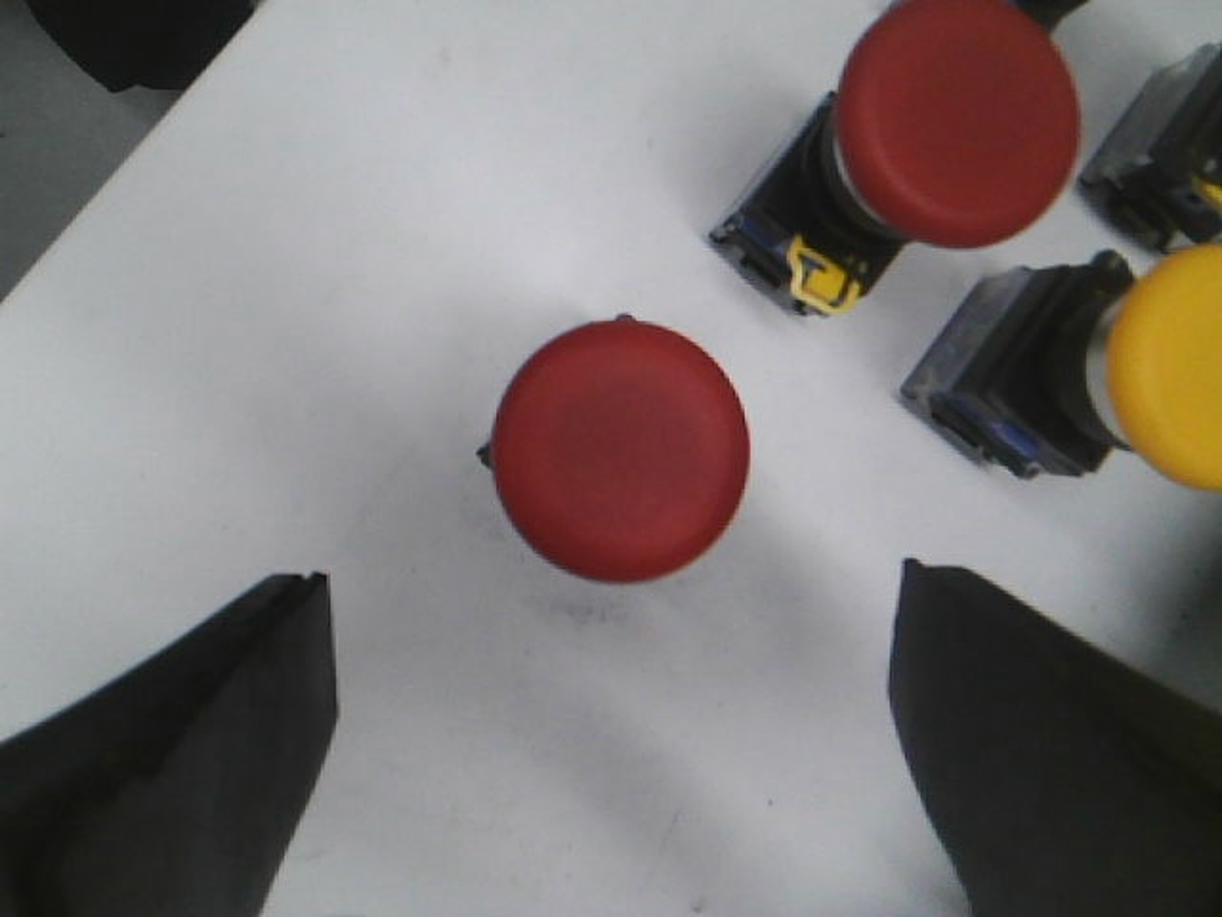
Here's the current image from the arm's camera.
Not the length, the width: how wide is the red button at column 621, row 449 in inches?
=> 1.5 in.
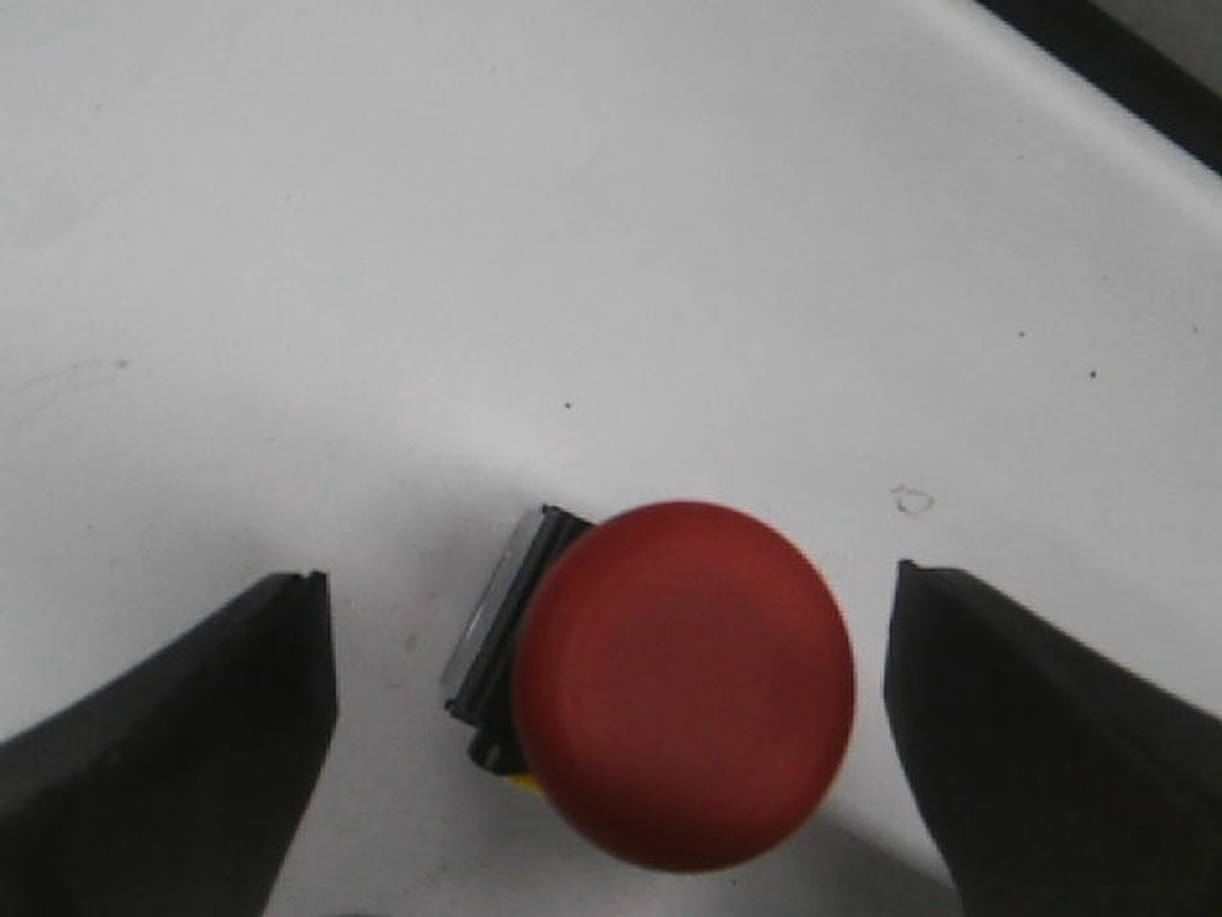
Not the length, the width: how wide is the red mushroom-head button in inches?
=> 1.5 in.
